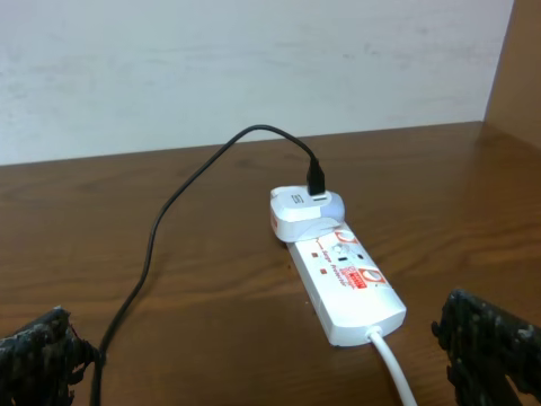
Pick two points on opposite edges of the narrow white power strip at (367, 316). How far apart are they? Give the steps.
Physical span ≈ 6.4 cm
Endpoints: (327, 335), (400, 301)
Apparent span = √((400 − 327)² + (335 − 301)²) = 81 px
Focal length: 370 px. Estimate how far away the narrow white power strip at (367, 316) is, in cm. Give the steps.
Distance = focal length × physical span / apparent span = 370 × 6.4 / 81 = 29.2 cm
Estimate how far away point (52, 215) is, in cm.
44.3
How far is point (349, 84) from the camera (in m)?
0.607
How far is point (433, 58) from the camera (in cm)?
60.4
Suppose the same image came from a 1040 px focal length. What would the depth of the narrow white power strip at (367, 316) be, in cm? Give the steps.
Distance = focal length × physical span / apparent span = 1040 × 6.4 / 81 = 82.2 cm
